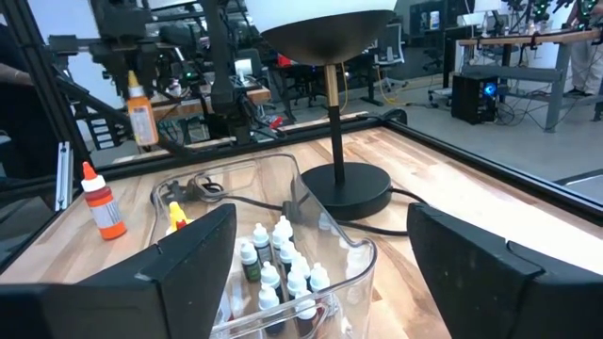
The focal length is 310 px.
Ignoring sideways offset, the orange-capped bottle at <101, 202> is ahead of the fingertips along the tool axis by 0.30 meters.
Relative to my fingers, the orange-capped bottle at <101, 202> is on my left.
